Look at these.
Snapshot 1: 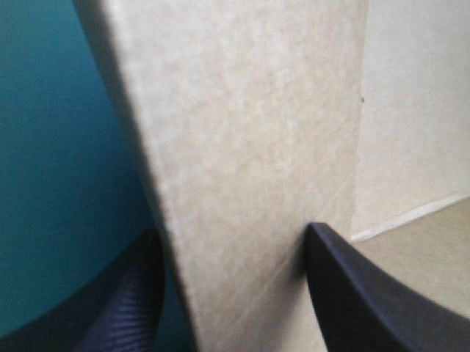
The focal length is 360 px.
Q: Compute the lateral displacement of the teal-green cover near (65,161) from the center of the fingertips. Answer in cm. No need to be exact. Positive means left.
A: 10
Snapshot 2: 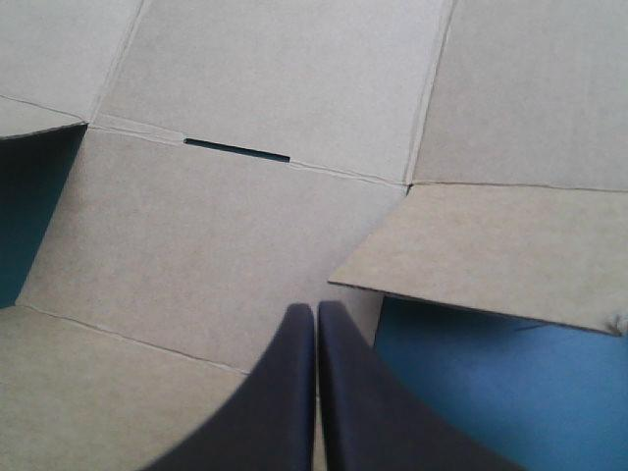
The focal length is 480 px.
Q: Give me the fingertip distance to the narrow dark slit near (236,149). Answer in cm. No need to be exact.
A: 14
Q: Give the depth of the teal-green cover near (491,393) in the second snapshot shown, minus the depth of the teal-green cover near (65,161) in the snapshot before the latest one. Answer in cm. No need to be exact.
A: -3
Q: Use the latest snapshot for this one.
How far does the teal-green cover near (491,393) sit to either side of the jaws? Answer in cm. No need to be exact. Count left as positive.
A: -7
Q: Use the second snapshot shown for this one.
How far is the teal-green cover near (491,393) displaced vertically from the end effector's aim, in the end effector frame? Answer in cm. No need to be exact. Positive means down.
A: 6
